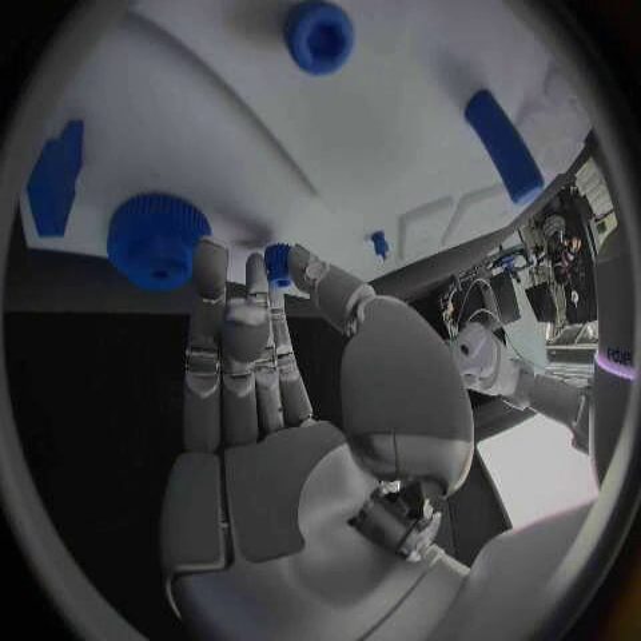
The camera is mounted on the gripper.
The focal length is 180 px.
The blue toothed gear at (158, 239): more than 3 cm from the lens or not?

yes

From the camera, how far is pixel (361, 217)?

Pixel (361, 217) sits about 13.1 cm away.

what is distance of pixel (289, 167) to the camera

Close to 7.6 cm.

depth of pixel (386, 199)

Approximately 11.6 cm.

